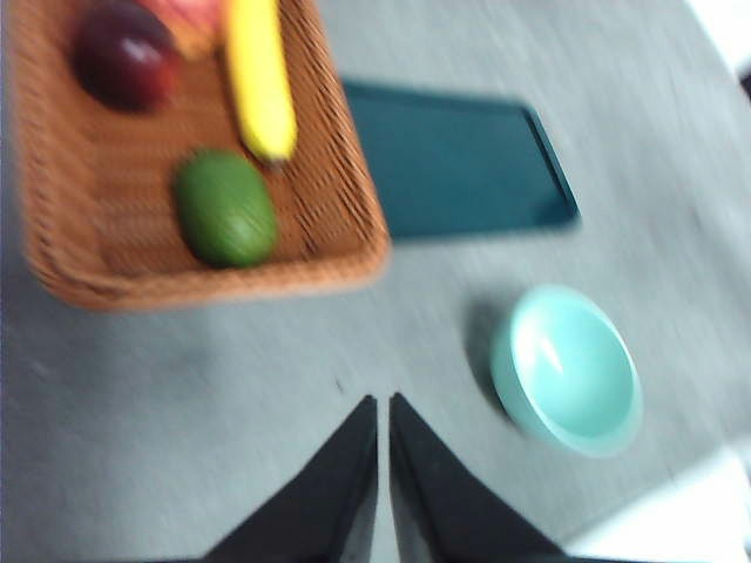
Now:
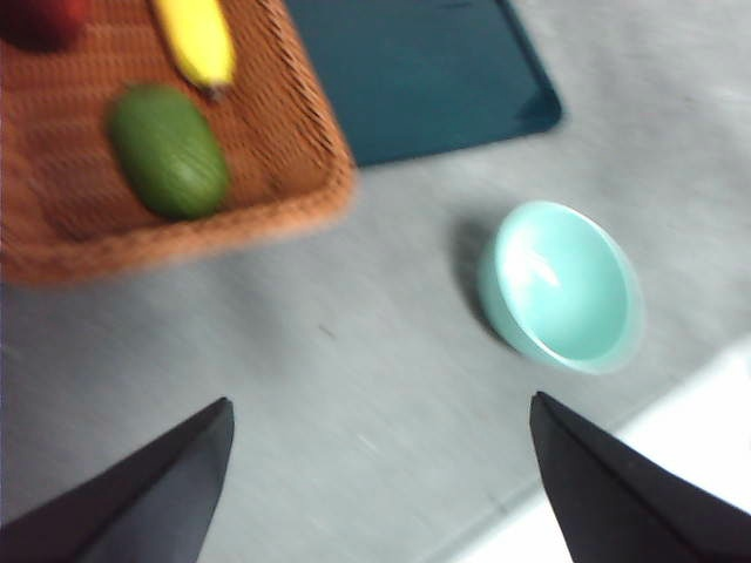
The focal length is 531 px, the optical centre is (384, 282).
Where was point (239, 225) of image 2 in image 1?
[280, 276]
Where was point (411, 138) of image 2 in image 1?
[436, 221]
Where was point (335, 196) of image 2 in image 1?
[368, 261]
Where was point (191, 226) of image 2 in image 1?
[237, 273]
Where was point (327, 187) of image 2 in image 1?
[363, 252]
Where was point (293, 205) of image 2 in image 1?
[330, 264]
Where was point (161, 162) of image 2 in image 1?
[218, 214]
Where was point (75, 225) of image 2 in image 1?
[130, 263]
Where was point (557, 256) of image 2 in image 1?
[565, 343]
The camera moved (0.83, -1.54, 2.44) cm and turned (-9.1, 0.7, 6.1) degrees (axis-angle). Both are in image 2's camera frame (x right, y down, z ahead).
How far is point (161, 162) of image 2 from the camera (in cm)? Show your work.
Match in image 1: (218, 214)
Lens distortion: small
Corrected for the turn = (218, 214) rotated by (9.1, -0.7, -6.1) degrees = (194, 145)
Shift in x = 194 − 161 = 33 px
Pixels from centre = 194 − 384 = -190 px
Depth = (focal length × move right − pixels from centre × move ahead) ÷ shift = (531 × 0.83 − (-190) × 2.44) ÷ 33 = (440.73 − (-463.6)) ÷ 33 = 904.33 ÷ 33 = 27.4 cm
